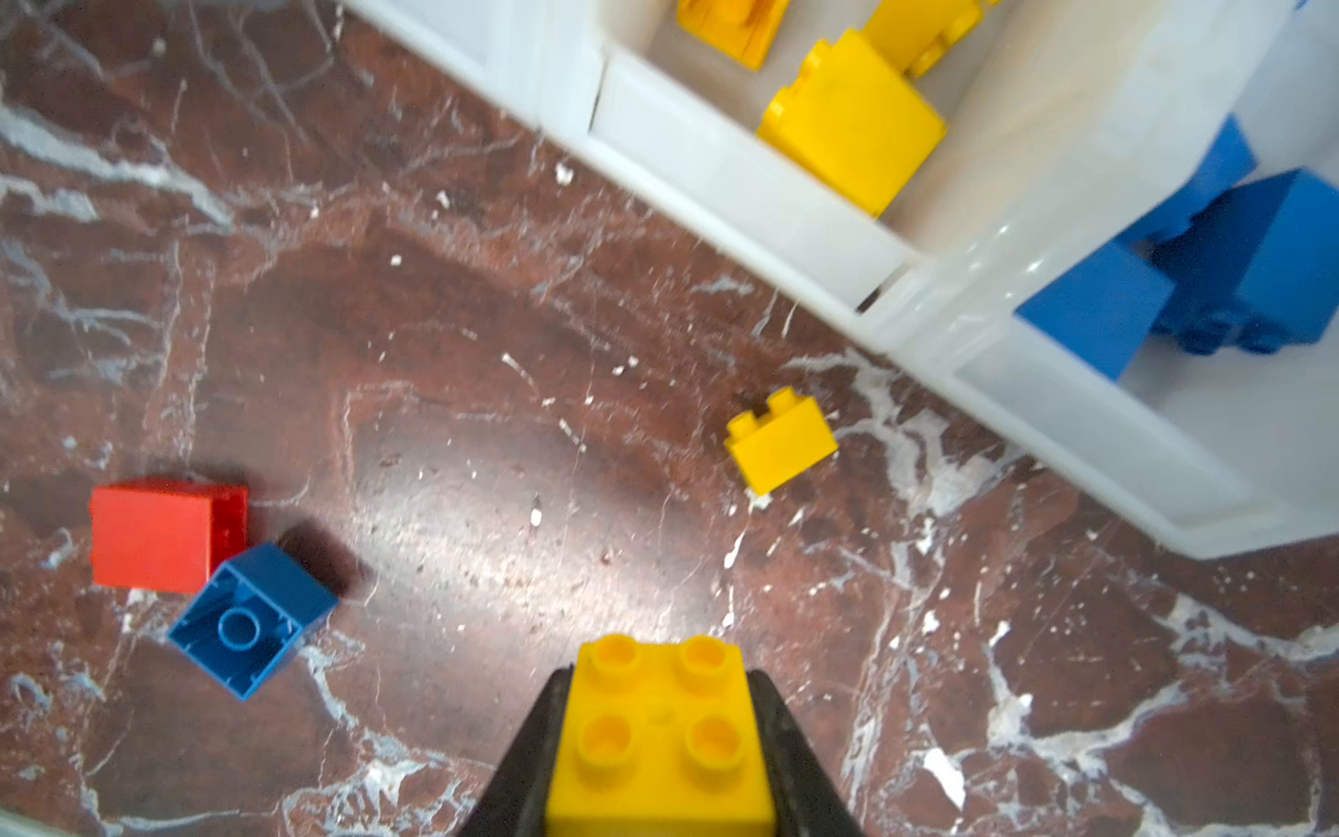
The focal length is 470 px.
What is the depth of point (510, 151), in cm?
16.3
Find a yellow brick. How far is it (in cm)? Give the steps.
Pixel: (783, 443)
Endpoints: (737, 463), (821, 412)
Size in pixels = sqrt((821 - 737)**2 + (463 - 412)**2) = 98 px
True size ~ 3.3 cm
Distance from the camera = focal length * true size / size in pixels = 470 * 3.3 / 98 = 15.8 cm
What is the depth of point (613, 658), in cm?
8.5
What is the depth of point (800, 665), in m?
0.183
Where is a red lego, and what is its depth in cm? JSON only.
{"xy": [169, 530], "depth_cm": 15.7}
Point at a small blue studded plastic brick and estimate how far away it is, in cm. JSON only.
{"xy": [258, 605], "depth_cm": 15.7}
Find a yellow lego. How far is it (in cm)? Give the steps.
Pixel: (657, 768)
Endpoints: (561, 735), (758, 735)
Size in pixels = 758 - 561 = 197 px
True size ~ 3.0 cm
Distance from the camera = focal length * true size / size in pixels = 470 * 3.0 / 197 = 7.2 cm
